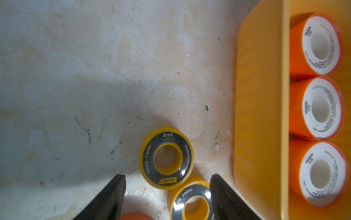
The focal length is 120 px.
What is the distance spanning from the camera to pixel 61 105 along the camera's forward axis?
11.8 cm

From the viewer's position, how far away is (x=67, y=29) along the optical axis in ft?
0.40

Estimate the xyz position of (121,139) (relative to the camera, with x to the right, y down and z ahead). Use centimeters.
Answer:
(-5.1, 2.8, 12.7)

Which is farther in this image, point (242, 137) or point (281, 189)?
point (242, 137)

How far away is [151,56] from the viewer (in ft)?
0.45

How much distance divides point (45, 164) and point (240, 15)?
268mm

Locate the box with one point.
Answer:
[258,114]

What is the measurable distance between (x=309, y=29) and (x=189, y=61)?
0.11 m

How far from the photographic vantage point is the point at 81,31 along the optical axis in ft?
0.41

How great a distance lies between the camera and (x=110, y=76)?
0.13 meters

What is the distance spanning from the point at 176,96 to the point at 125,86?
0.06 m

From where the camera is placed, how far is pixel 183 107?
14.0 centimetres

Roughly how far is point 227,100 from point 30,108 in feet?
0.66

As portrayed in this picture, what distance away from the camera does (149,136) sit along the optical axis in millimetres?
115

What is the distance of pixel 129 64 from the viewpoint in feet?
0.43

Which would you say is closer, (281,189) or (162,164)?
(281,189)

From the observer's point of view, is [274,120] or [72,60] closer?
[274,120]

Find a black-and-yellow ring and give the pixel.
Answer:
(192, 201)

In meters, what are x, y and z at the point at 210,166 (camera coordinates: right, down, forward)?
(0.047, 0.062, 0.143)
